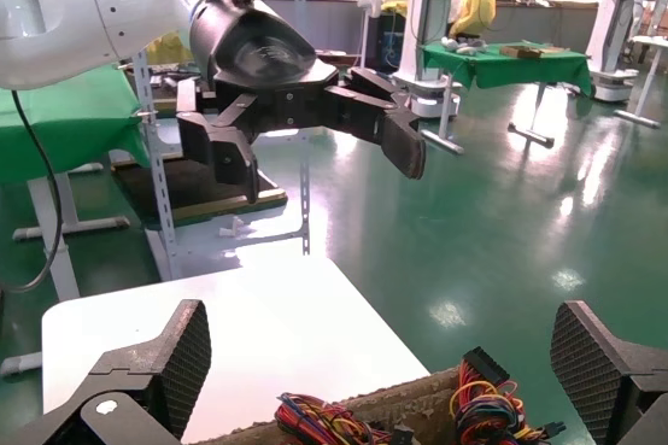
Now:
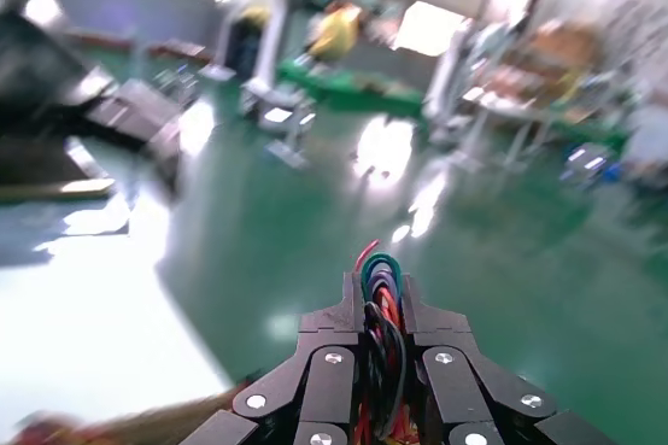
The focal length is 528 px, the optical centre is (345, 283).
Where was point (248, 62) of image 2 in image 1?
[391, 55]
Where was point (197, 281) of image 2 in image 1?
[368, 272]
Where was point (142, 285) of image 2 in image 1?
[332, 278]
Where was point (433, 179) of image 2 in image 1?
[601, 141]
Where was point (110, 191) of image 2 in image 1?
[285, 196]
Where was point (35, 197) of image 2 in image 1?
[224, 210]
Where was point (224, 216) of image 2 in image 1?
[386, 208]
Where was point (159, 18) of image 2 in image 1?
[304, 29]
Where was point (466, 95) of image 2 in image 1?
[631, 43]
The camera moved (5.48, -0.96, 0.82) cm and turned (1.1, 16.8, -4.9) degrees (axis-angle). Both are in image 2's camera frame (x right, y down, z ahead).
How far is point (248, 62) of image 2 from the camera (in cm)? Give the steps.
Same point in image 1: (391, 55)
Lens distortion: small
Corrected for the turn = (391, 55) rotated by (-1.1, -16.8, 4.9) degrees = (254, 62)
Shift in x = 254 - 248 = 6 px, too small to triangulate
Depth ≈ 477.8 cm
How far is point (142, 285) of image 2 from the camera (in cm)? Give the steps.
Same point in image 1: (332, 278)
Lens distortion: small
Corrected for the turn = (332, 278) rotated by (-1.1, -16.8, 4.9) degrees = (172, 280)
Shift in x = 172 - 142 = 30 px
Pixels from centre = 172 - 345 = -173 px
Depth = (focal length * move right - pixels from centre * move ahead) / shift = (528 * 5.48 - (-173) * 0.82) / 30 = (2893.44 - (-141.86)) / 30 = 3035.3 / 30 = 101.2 cm
